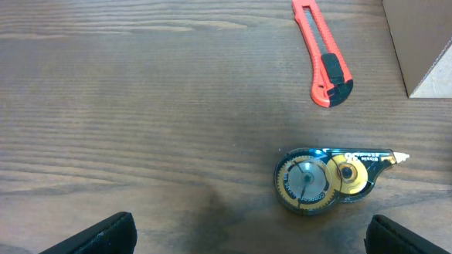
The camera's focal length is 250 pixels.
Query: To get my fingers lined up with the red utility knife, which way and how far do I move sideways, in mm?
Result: right by 76 millimeters
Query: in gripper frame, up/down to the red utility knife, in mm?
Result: up by 22 millimeters
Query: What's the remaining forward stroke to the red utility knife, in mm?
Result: approx. 161 millimeters
